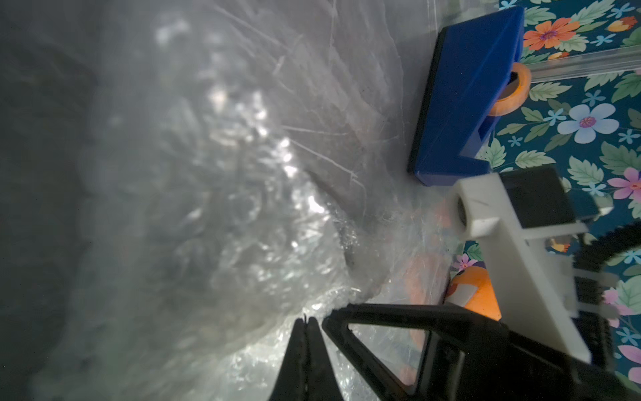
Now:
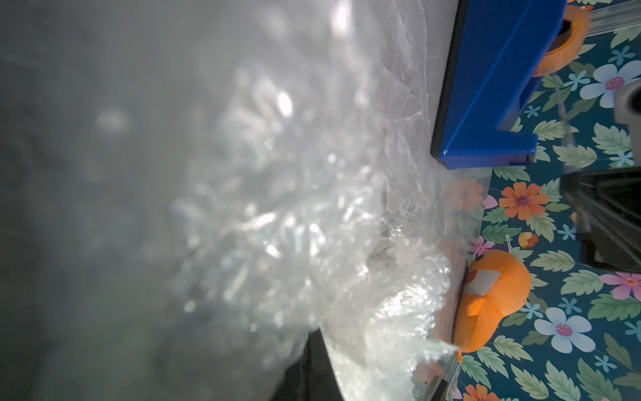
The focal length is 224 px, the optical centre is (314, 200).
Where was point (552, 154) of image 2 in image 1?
hidden
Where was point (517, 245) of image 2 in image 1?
hidden
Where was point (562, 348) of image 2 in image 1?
hidden
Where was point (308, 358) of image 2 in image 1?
moved
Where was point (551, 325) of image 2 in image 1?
hidden
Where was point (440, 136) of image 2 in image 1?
[415, 157]
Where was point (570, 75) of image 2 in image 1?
[549, 111]
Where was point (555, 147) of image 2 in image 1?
hidden
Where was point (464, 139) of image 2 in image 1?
[433, 161]
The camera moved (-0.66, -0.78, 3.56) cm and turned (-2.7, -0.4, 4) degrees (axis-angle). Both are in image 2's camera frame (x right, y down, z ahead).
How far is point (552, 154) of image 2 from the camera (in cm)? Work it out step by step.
Same point in image 1: hidden, so can't triangulate
Depth by eye: about 52.0 cm
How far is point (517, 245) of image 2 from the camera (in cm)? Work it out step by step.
Same point in image 1: hidden, so can't triangulate
Depth by eye: about 55.4 cm
